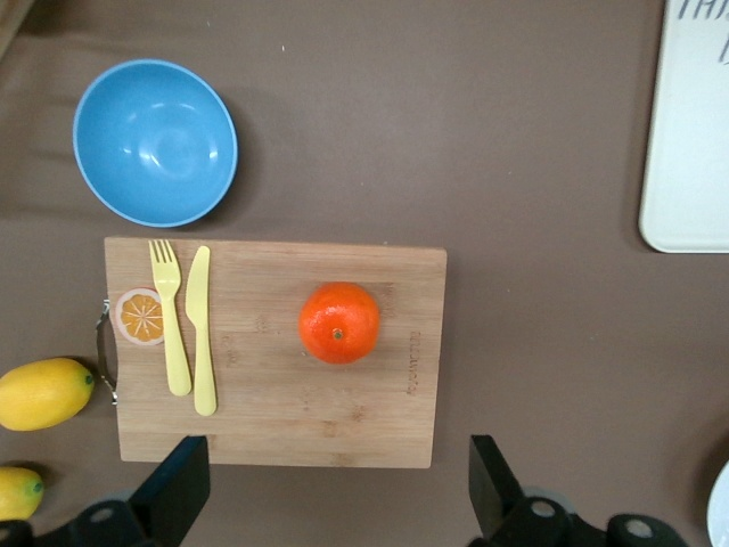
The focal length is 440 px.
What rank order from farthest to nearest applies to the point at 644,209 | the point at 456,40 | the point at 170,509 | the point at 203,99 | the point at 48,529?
1. the point at 48,529
2. the point at 644,209
3. the point at 456,40
4. the point at 203,99
5. the point at 170,509

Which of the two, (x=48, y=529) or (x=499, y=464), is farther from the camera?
(x=48, y=529)

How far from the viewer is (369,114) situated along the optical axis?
42.0 centimetres

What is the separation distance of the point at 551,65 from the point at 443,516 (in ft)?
1.606

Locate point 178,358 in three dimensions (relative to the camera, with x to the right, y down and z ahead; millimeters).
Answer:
(-189, 80, 438)

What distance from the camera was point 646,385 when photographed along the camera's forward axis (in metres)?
0.480

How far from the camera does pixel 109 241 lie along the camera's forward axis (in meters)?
0.421

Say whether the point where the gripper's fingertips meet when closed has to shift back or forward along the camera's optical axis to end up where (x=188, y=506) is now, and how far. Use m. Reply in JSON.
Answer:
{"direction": "back", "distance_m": 0.031}

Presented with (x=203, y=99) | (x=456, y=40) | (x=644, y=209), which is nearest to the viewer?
(x=203, y=99)

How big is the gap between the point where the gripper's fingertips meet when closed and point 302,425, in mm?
316

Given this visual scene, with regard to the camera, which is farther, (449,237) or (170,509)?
(449,237)

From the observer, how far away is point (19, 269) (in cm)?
43.6

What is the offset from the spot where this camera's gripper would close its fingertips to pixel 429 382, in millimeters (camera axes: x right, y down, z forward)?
(74, 45, 291)

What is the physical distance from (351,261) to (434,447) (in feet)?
0.745

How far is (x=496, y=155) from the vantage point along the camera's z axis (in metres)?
0.430

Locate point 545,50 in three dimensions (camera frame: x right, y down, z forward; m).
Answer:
(0.167, -0.215, 0.414)

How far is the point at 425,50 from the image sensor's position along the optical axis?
411 millimetres

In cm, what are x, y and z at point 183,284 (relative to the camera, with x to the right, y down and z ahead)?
(-17.9, 0.6, 42.8)

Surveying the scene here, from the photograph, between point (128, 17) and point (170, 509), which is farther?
point (128, 17)

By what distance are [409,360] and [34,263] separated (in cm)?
38.7

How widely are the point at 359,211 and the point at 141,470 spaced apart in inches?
14.39

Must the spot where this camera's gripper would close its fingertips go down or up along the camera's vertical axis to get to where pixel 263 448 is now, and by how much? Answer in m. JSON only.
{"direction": "down", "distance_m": 0.117}

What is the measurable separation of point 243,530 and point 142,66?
0.480 m

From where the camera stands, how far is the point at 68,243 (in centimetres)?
43.2

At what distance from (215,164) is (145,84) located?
85 millimetres

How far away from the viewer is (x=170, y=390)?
44.9 centimetres

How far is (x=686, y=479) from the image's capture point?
0.502m
